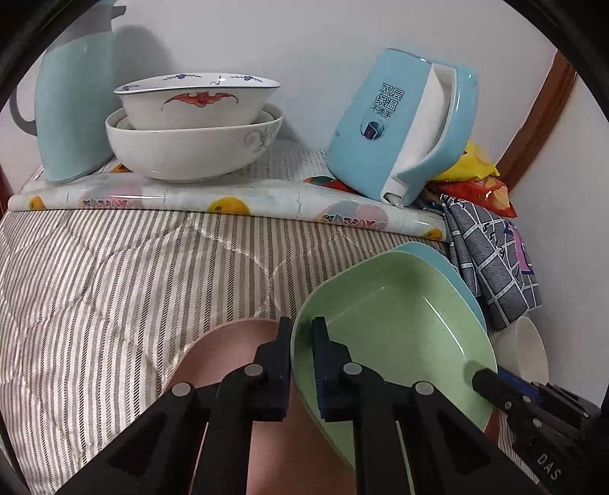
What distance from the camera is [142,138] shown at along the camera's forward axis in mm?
126

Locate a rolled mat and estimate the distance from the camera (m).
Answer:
[228,202], 0.192 m

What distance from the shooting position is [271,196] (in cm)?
20.3

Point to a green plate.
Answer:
(400,335)

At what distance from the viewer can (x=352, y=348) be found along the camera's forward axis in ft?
0.432

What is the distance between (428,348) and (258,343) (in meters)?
0.119

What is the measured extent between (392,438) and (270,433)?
0.297 ft

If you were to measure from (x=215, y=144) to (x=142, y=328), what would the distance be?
0.144m

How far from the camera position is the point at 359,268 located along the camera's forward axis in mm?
140

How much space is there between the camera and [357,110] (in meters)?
0.229

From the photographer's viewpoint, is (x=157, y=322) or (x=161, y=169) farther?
(x=161, y=169)

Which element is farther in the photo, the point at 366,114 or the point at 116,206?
the point at 366,114

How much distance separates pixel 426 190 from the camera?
32.3cm

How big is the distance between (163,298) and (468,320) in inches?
8.95

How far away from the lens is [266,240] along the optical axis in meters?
0.204

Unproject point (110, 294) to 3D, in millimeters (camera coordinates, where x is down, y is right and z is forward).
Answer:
(23, -143, 132)

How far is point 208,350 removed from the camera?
0.115 m

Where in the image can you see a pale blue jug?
(72, 114)

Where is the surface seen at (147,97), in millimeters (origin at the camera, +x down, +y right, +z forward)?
(-129, -118, 115)

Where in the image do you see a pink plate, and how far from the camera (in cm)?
(221, 362), 11.9 cm

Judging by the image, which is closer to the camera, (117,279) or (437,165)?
(117,279)

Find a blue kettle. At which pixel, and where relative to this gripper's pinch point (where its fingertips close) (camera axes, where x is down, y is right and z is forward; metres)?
[400, 126], offset (-0.184, 0.107, 0.073)
